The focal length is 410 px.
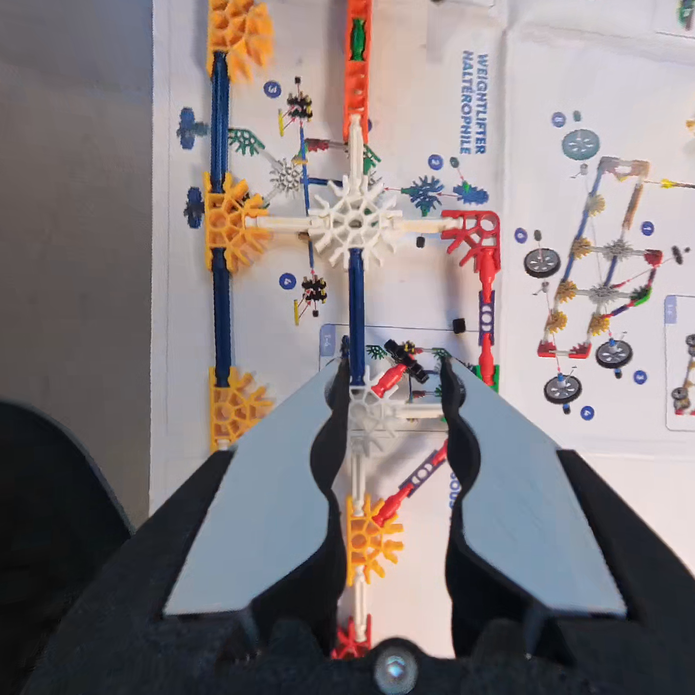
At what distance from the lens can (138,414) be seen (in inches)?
6.89

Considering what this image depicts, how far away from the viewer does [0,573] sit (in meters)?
0.15

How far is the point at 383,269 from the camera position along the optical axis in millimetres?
184

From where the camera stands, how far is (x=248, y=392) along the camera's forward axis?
0.578 ft

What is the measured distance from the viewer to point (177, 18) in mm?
193

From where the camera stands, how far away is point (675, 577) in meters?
0.06

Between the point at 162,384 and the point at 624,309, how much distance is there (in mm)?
208

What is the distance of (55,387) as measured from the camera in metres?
0.17

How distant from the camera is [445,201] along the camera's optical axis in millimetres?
188

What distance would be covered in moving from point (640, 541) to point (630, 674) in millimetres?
25

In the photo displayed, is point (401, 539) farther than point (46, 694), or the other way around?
point (401, 539)

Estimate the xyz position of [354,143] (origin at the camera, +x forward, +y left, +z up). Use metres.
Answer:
(0.177, -0.006, 0.078)

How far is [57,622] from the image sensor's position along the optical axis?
0.15 metres

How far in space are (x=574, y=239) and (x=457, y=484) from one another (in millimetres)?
126

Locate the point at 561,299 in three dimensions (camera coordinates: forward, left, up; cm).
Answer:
(18.4, -10.1, 2.1)

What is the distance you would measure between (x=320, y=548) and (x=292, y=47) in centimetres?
20.0

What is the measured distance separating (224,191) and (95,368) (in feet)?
0.28

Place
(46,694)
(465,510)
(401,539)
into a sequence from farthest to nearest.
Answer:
(401,539), (465,510), (46,694)

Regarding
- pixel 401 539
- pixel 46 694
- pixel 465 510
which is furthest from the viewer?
pixel 401 539

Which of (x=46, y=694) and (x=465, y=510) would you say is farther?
(x=465, y=510)

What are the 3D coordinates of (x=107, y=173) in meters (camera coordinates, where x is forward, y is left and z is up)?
(0.185, 0.090, 0.064)

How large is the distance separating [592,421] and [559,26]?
0.18 metres
